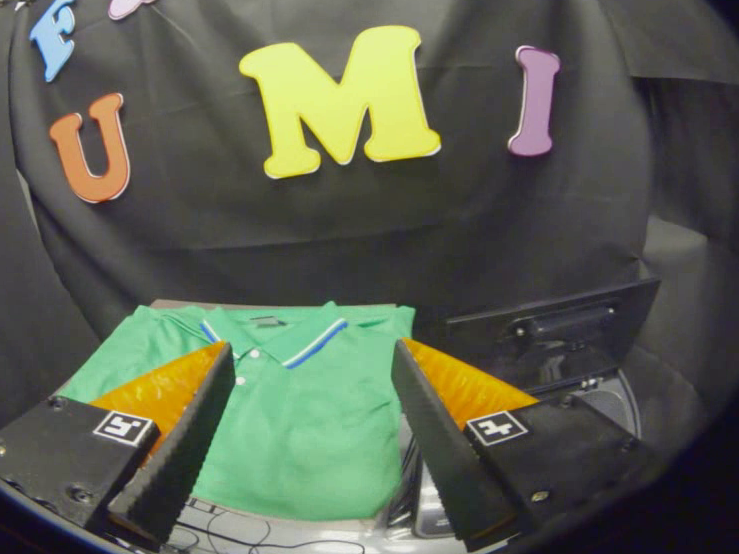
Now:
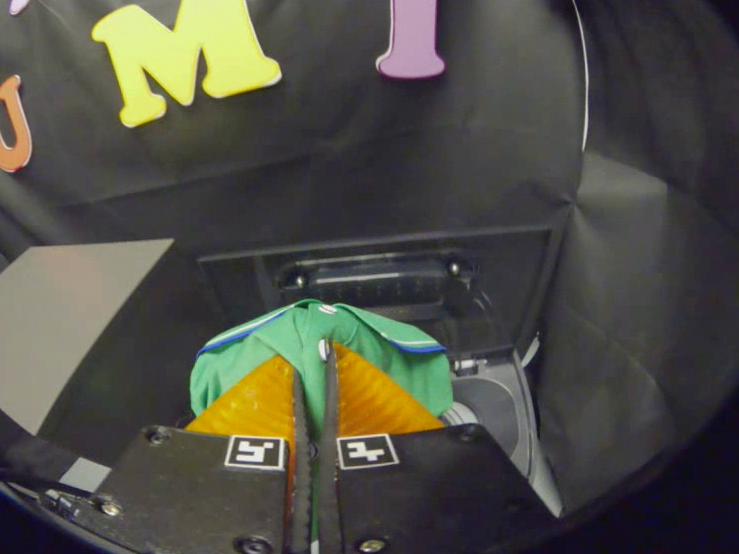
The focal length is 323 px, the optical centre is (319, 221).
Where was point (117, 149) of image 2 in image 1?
[244, 198]
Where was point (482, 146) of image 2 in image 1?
[570, 214]
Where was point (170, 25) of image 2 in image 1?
[336, 77]
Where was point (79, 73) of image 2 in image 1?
[209, 106]
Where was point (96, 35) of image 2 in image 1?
[244, 69]
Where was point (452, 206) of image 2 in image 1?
[543, 264]
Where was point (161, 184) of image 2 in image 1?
[295, 236]
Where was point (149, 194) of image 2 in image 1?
[278, 245]
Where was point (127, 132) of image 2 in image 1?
[266, 182]
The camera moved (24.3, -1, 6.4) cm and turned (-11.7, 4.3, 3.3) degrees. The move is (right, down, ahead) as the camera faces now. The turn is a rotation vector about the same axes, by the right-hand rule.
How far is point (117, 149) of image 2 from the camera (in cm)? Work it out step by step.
Same point in image 1: (244, 198)
Lens distortion: too large to triangulate
Depth ≈ 59.5 cm
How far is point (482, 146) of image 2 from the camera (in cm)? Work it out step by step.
Same point in image 1: (570, 214)
Lens distortion: too large to triangulate
Depth ≈ 58.3 cm
